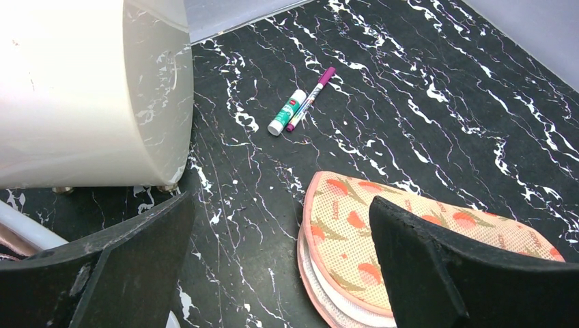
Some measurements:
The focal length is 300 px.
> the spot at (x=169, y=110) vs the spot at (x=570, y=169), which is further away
the spot at (x=570, y=169)
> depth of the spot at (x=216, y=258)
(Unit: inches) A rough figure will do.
14 inches
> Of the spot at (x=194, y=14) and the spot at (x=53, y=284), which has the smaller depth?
the spot at (x=53, y=284)
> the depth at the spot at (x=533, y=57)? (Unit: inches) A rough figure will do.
21 inches
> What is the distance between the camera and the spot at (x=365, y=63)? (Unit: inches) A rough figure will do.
20 inches
